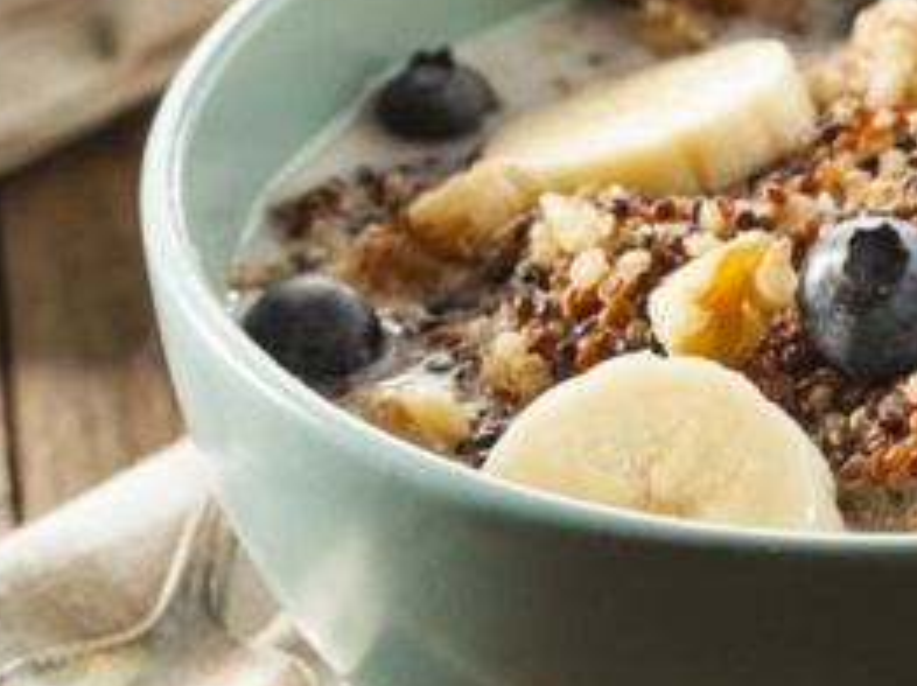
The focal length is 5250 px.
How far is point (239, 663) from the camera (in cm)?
51.8
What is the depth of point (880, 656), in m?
0.438
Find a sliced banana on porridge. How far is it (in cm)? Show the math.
Pixel: (670, 446)
Opposite edges: (505, 428), (831, 474)
Size in pixels = sqrt((831 - 505)^2 + (474 - 428)^2) = 329 px
Physical size: about 2.9 cm
Depth = focal length * physical size / size in pixels = 5250 * 2.9 / 329 = 46.3 cm
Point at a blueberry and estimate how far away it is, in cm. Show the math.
Pixel: (876, 295)
Opposite edges: (841, 372), (908, 222)
Size in pixels = sqrt((908 - 841)^2 + (372 - 222)^2) = 164 px
Physical size: about 1.5 cm
Depth = focal length * physical size / size in pixels = 5250 * 1.5 / 164 = 48.0 cm
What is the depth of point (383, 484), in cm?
44.8
